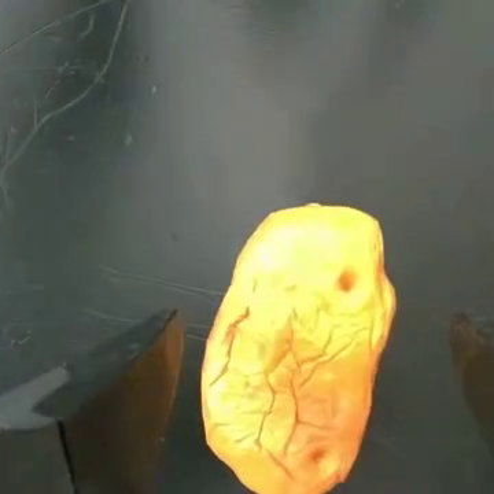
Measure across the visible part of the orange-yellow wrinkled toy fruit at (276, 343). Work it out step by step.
Physical size ≈ 4.8 cm
Endpoints: (212, 328), (376, 368)
Size in pixels = sqrt((376 - 212)^2 + (368 - 328)^2) = 169 px
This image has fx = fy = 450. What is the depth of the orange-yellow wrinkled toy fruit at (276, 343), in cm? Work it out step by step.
Distance = focal length * physical size / size in pixels = 450 * 4.8 / 169 = 12.8 cm
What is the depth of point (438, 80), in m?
0.203
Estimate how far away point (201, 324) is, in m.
0.169
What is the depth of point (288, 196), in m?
0.184
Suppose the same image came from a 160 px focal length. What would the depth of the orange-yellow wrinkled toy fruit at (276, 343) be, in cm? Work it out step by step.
Distance = focal length * physical size / size in pixels = 160 * 4.8 / 169 = 4.5 cm
